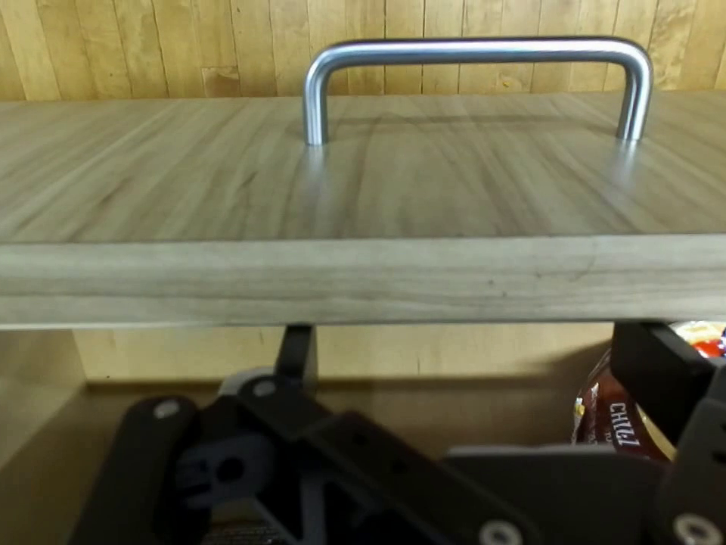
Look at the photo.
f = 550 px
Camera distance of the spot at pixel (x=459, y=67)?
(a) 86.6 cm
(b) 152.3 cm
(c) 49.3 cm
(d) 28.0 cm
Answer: (a) 86.6 cm
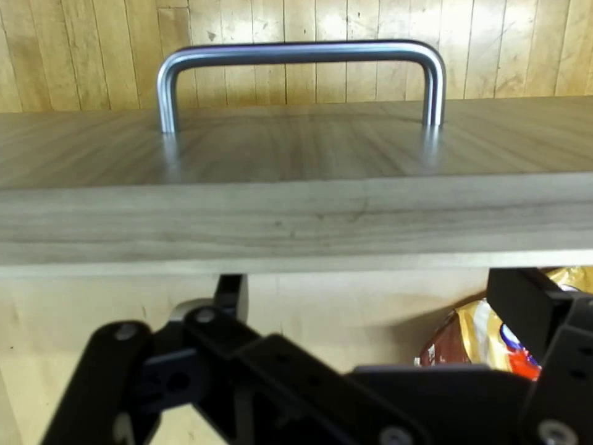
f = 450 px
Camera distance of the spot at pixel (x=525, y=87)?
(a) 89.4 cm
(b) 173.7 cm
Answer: (a) 89.4 cm
